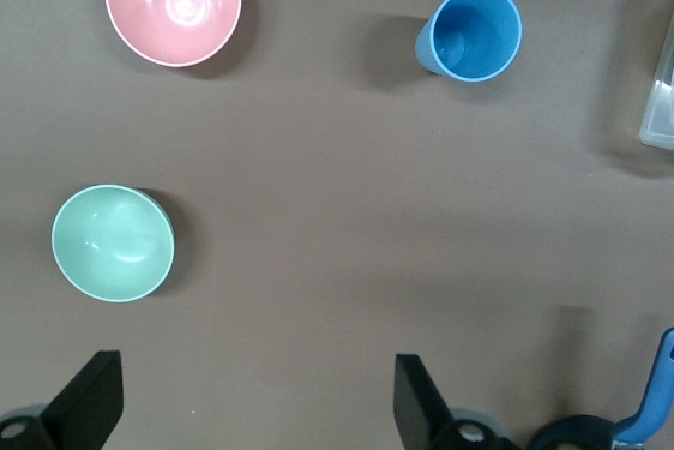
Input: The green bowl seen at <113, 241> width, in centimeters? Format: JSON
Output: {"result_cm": 13.3}
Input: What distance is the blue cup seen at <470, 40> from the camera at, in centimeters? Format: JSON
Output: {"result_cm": 49.7}
